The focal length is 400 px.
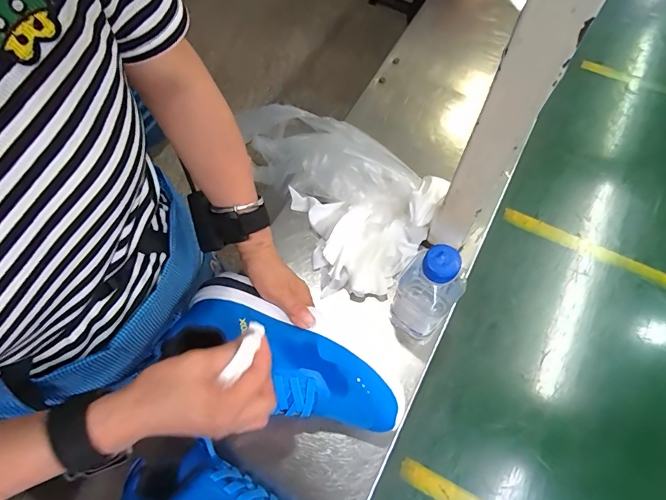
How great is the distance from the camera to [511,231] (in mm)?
566

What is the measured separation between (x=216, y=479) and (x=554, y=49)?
1.422 ft

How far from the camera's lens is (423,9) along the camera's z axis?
0.821 meters

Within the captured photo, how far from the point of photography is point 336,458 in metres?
0.425

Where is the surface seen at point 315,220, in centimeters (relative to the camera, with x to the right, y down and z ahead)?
(-2.4, -4.0, 53.4)

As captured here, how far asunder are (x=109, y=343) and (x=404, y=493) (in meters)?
0.342

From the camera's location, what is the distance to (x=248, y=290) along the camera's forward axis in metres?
0.427

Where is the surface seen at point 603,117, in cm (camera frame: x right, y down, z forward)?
(43.4, -21.3, 63.6)

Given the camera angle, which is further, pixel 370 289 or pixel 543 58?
pixel 370 289

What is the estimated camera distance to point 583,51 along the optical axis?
691mm

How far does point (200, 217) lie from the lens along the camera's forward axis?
1.473ft

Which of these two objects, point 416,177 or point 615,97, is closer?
point 416,177

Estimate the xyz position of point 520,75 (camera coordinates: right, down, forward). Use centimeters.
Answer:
(12.8, -12.0, 27.1)

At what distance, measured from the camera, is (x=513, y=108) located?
0.296 metres

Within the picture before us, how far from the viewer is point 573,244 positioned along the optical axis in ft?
1.774

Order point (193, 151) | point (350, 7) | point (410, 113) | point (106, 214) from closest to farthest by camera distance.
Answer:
point (106, 214)
point (193, 151)
point (410, 113)
point (350, 7)

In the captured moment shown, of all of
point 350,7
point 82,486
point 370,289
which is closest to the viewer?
point 370,289

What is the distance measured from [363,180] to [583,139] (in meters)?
0.399

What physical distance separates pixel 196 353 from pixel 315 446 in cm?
19.7

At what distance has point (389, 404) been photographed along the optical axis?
14.90 inches

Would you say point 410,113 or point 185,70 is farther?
point 410,113

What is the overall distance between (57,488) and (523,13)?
1344 millimetres

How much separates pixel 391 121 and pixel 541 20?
669 millimetres
